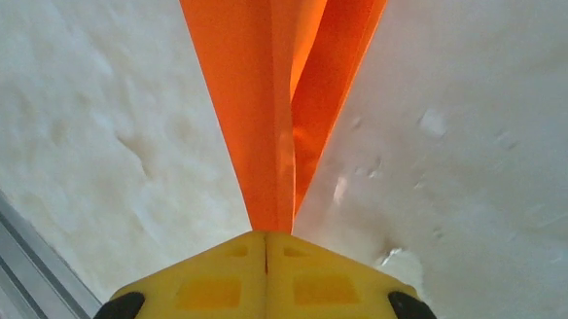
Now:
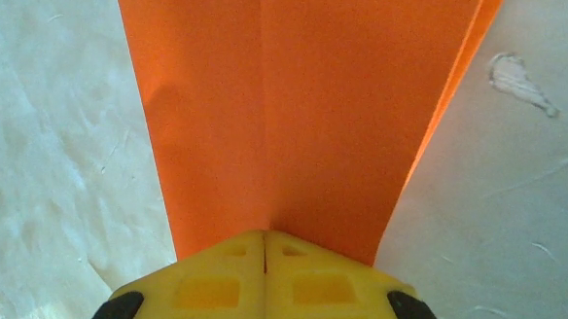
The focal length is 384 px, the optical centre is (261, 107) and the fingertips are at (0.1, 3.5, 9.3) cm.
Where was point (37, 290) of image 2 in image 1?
[64, 180]
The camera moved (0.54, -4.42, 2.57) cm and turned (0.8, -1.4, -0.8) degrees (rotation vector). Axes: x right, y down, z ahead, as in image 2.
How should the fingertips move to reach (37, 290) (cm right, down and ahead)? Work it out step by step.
Same point in image 1: (64, 180)
Lens distortion: small
Without the rotation = (64, 180) rotated by (-0.8, 1.4, 0.8) degrees = (74, 182)
Shift in y = 182 − 290 = -108 px
Pixels from centre = 182 − 107 = 75 px
Depth = (focal length × move down − pixels from centre × move ahead) ÷ shift = (384 × (-4.42) − 75 × 2.57) ÷ (-108) = (-1697.28 − 192.75) ÷ (-108) = -1890.03 ÷ (-108) = 17.5 cm
Right of the camera ≈ -10.4 cm
Down from the camera ≈ 8.5 cm
Offset = (right, down, depth) − fingertips = (-10.4, 8.5, 17.5) − (0.1, 3.5, 9.3) = (-10.5, 5.0, 8.2) cm
Would the fingertips close on that exact spot? no
